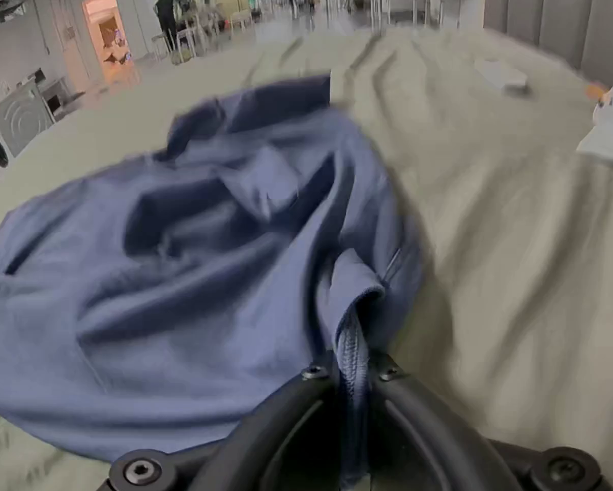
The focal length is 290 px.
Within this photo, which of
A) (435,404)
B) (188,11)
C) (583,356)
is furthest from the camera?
(188,11)

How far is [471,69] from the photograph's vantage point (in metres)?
0.37

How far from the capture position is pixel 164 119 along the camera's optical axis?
16.35 inches

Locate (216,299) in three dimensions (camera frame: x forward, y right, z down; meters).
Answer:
(0.170, -0.055, 0.033)

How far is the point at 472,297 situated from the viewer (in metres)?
0.14

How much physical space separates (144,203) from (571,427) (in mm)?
306

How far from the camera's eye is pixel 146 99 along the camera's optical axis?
22.25 inches

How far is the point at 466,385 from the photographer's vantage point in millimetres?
113

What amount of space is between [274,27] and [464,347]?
6142 mm

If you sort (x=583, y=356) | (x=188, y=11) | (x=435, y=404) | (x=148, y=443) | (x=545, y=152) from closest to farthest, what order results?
(x=435, y=404) < (x=583, y=356) < (x=148, y=443) < (x=545, y=152) < (x=188, y=11)

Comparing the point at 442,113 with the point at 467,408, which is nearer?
the point at 467,408

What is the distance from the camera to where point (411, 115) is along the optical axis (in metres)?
0.28

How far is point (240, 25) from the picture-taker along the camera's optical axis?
517.5 cm

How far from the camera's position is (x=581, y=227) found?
0.479 feet

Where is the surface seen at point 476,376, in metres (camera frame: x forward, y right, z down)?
(0.114, 0.080, 0.065)

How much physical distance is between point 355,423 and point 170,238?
17.6 centimetres

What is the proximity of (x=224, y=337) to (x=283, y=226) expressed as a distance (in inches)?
3.10

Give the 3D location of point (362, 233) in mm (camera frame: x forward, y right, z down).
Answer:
(160, 31, -7)

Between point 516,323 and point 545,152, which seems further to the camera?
point 545,152

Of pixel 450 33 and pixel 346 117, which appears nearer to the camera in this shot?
pixel 346 117

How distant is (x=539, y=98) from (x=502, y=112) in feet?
0.37

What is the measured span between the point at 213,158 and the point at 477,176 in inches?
9.06

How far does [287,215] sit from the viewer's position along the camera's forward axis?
0.615ft
